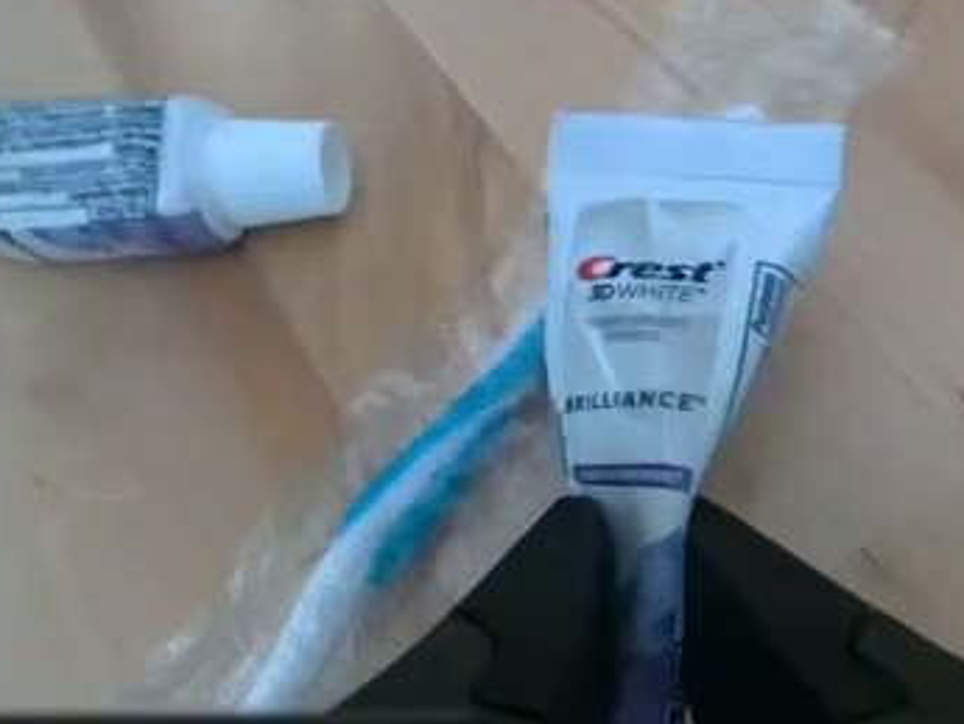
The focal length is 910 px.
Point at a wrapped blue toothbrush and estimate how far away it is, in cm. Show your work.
Pixel: (403, 490)
Opposite edges: (366, 486), (426, 533)
Size in pixels = √((426 − 366)² + (533 − 486)²) = 76 px
True size ≈ 1.0 cm
Distance = focal length × true size / size in pixels = 910 × 1.0 / 76 = 12.0 cm
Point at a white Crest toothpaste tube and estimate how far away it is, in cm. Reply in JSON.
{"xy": [666, 339], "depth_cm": 10.7}
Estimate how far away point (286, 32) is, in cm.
17.2
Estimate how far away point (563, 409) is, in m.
0.109
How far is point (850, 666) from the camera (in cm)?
6.5
